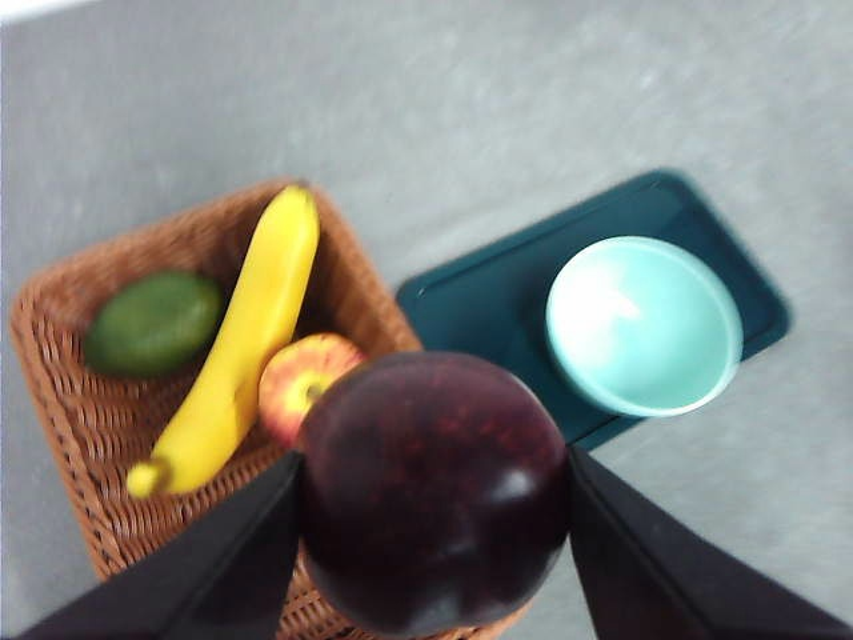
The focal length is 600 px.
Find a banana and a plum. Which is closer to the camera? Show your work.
Banana: pixel (203, 434), depth ≈ 32.7 cm
Plum: pixel (433, 487), depth ≈ 10.3 cm
Compare the depths: 10.3 < 32.7
Closer: plum
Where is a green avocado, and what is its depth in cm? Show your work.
Pixel: (149, 330)
Edges: (127, 287), (180, 366)
Size in the image = √((180 − 127)² + (366 − 287)²) = 95 px
Physical size ≈ 5.5 cm
Distance = focal length × physical size / size in the image = 600 × 5.5 / 95 = 34.7 cm
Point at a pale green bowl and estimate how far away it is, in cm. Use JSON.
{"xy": [641, 319], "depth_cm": 44.3}
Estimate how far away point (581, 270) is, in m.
0.416
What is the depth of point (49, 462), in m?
0.375
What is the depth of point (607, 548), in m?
0.096
